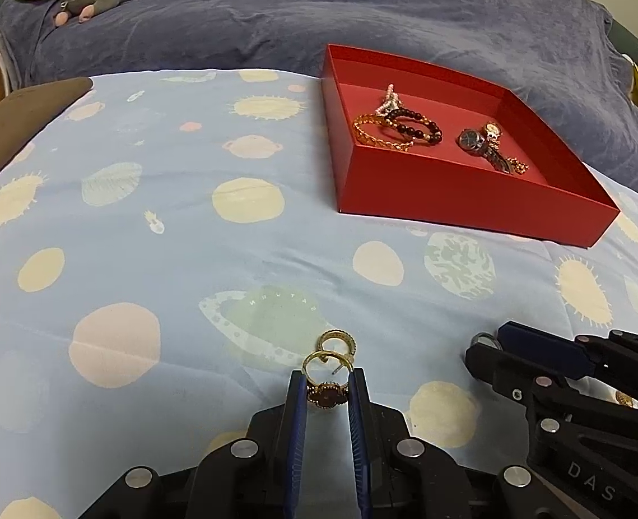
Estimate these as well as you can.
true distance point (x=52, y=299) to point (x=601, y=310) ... 36.6 centimetres
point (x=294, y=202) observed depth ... 21.4 centimetres
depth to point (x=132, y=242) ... 17.6 centimetres
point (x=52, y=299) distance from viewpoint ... 14.4 centimetres
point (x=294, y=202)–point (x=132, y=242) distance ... 10.1 centimetres
